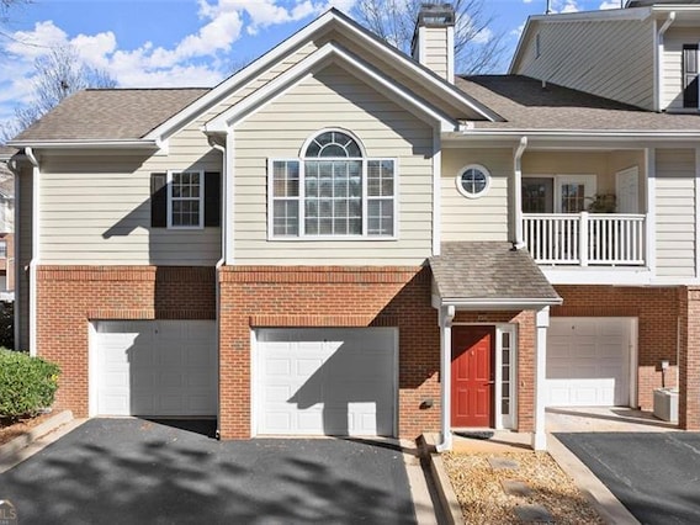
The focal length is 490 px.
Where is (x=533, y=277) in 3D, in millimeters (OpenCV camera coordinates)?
(3130, 263, 8428)

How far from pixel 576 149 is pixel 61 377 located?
11504mm

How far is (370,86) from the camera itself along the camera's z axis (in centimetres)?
875

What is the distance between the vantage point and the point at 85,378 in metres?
9.86

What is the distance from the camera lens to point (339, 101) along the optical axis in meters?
8.82

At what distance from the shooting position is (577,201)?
36.3 ft

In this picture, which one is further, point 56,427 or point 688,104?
point 688,104

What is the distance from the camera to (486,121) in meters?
9.39

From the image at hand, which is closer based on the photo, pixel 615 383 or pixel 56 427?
pixel 56 427

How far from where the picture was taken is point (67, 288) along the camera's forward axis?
986cm

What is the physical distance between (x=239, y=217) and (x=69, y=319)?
4387 millimetres

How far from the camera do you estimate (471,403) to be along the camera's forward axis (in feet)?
31.1

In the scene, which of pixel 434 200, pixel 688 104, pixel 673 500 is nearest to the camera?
pixel 673 500

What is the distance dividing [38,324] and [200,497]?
561 cm

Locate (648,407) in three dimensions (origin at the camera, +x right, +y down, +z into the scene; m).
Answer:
(6.58, 3.19, 10.93)

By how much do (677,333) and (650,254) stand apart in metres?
2.67

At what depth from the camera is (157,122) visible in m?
10.7

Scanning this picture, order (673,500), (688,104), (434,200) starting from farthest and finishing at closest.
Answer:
(688,104) > (434,200) > (673,500)

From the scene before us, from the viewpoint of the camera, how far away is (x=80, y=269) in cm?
982

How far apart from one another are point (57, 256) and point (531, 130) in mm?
9856

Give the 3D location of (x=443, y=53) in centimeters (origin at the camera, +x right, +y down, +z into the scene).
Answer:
(207, -465, 1090)

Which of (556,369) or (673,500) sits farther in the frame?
(556,369)

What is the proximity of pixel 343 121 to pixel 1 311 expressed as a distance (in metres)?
9.67
